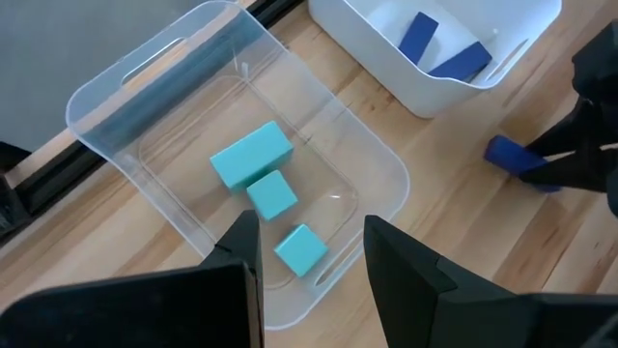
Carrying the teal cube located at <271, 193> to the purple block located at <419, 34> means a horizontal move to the right in the frame.
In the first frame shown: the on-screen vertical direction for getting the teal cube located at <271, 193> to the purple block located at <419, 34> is up
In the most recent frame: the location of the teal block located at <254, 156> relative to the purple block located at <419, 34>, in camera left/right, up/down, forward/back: 15 centimeters to the left, 13 centimeters down and 7 centimeters back
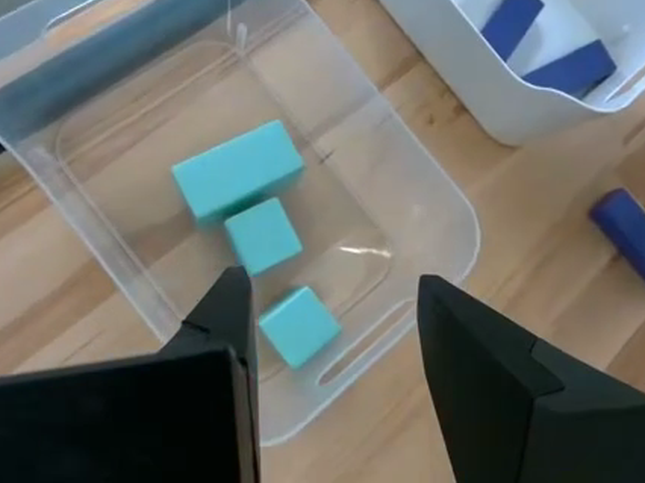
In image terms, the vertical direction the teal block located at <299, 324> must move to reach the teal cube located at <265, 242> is up.
